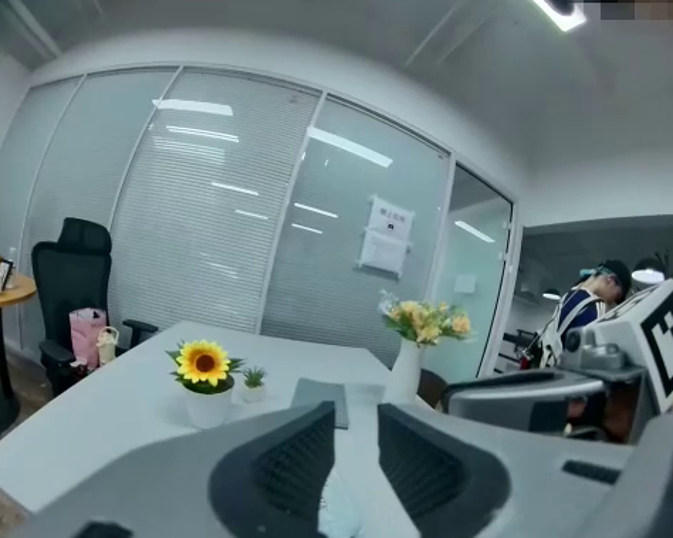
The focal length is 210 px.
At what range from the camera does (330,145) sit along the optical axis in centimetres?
137.6

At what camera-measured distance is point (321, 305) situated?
1354 mm

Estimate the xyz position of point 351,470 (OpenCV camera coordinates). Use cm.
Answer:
(1.8, 37.3, 29.5)

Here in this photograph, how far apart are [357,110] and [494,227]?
1.727 metres

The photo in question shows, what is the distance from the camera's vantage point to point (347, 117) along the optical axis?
140.4 centimetres

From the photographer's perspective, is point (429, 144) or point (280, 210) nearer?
point (280, 210)

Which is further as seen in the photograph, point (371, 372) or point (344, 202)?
point (344, 202)

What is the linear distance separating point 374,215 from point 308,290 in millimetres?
666

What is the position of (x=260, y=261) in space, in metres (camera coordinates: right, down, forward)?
(-0.453, -0.047, 1.265)

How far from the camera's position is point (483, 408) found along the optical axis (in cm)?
9.1

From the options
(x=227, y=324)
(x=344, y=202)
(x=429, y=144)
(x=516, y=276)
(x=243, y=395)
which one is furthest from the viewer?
(x=516, y=276)

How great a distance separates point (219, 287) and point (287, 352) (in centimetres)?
62.2

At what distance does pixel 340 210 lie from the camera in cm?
139.0

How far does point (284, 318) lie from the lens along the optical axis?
1.300 m

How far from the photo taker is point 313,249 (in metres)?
1.348

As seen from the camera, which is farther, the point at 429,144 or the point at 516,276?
the point at 516,276

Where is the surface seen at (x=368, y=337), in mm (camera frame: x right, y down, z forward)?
(219, 475, 1423)

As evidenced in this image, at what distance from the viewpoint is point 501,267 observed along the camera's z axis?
1.885 meters

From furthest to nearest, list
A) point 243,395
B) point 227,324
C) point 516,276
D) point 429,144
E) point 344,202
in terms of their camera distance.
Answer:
point 516,276, point 429,144, point 344,202, point 227,324, point 243,395

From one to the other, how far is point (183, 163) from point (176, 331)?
994mm

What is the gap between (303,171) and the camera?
4.381 ft

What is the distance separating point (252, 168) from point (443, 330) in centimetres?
134.7

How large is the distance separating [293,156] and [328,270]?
76.2 centimetres
